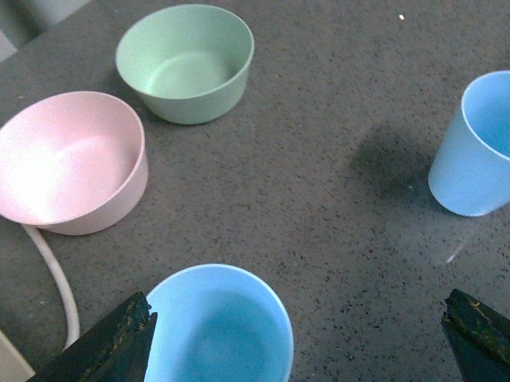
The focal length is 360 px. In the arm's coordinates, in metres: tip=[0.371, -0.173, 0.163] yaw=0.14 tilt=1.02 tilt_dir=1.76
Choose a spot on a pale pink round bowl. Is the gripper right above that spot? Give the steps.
Pale pink round bowl: at (64, 166)
Going straight down, the gripper lands at: (285, 340)
Offset right in the image ≈ -0.184 m
Offset up in the image ≈ 0.153 m
Image right, in the arm's axes = (cos(yaw), sin(yaw)) = (cos(0.14), sin(0.14)) = (0.990, 0.140)
Image up, in the arm's axes = (-sin(yaw), cos(yaw)) = (-0.140, 0.990)
Move = offset right · image right + offset up · image up = -0.184 · (0.990, 0.140) + 0.153 · (-0.140, 0.990) = (-0.204, 0.126) m
Target = tip + move = (0.371, -0.173) + (-0.204, 0.126) = (0.167, -0.047) m
Distance to move = √((-0.204)² + 0.126²) = 0.240 m
Lined up (within 0.02 m)? 0.240 ≥ 0.02, so no
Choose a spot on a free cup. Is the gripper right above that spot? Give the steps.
Free cup: at (184, 57)
Going straight down, the gripper lands at: (285, 340)
Offset right in the image ≈ -0.095 m
Offset up in the image ≈ 0.282 m
Image right, in the arm's axes = (cos(yaw), sin(yaw)) = (cos(0.14), sin(0.14)) = (0.990, 0.140)
Image up, in the arm's axes = (-sin(yaw), cos(yaw)) = (-0.140, 0.990)
Move = offset right · image right + offset up · image up = -0.095 · (0.990, 0.140) + 0.282 · (-0.140, 0.990) = (-0.134, 0.266) m
Target = tip + move = (0.371, -0.173) + (-0.134, 0.266) = (0.237, 0.093) m
Distance to move = √((-0.134)² + 0.266²) = 0.298 m
Lined up (within 0.02 m)? 0.298 ≥ 0.02, so no
